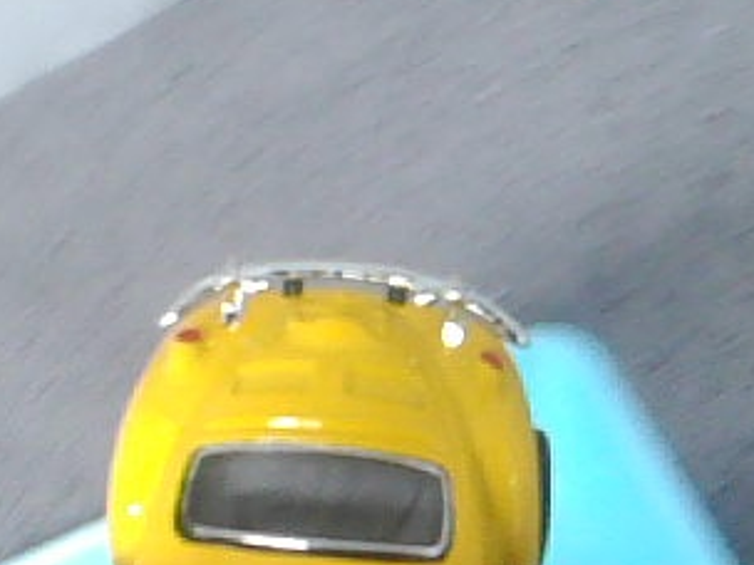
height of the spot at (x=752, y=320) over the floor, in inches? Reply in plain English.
Relative to the floor, the height of the spot at (x=752, y=320) is 0.0 in.
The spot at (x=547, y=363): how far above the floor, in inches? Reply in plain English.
Relative to the floor, the height of the spot at (x=547, y=363) is 4.0 in.
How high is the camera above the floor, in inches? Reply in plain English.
The camera is 13.9 in above the floor.
